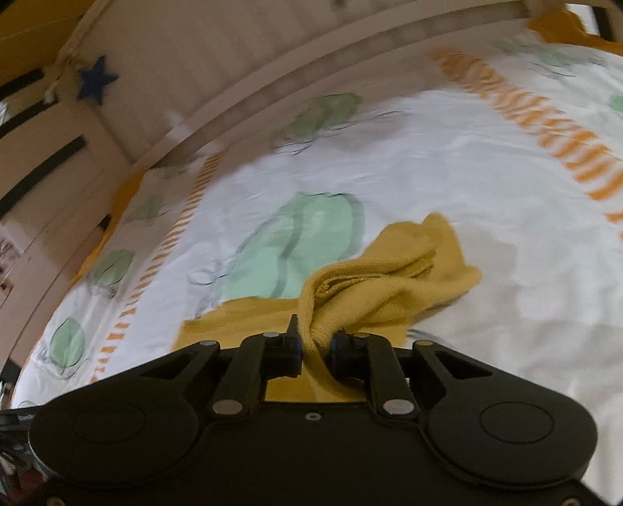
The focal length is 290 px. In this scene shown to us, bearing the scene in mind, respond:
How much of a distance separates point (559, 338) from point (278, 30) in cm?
102.8

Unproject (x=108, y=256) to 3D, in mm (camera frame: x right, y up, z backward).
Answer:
(-608, 1, -703)

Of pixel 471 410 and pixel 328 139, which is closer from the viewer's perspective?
pixel 471 410

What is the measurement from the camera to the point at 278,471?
4.0 centimetres

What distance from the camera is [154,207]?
0.822 meters

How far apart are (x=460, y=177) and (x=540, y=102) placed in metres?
0.243

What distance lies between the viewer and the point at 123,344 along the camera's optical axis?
438 millimetres

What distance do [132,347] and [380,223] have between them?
17.50 inches

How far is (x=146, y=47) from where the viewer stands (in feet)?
2.489

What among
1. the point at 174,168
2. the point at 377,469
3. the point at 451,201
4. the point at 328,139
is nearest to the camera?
the point at 377,469

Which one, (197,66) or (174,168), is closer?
(197,66)

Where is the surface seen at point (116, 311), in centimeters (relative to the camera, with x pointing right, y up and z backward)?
(-47.6, -13.3, -57.1)

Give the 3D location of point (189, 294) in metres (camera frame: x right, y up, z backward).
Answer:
(-0.208, -0.062, -0.446)

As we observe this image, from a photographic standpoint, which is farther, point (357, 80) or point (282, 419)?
point (357, 80)

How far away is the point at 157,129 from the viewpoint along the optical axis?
100.3 cm

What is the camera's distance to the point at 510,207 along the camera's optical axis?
0.739ft

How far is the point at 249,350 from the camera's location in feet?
0.277

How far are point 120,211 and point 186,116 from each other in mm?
441

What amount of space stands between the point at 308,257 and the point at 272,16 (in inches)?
34.21

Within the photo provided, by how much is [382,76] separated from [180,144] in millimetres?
798

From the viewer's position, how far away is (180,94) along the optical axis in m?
0.900

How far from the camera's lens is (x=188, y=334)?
328 mm

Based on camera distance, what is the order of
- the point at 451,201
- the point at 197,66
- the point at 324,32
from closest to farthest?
the point at 451,201
the point at 324,32
the point at 197,66
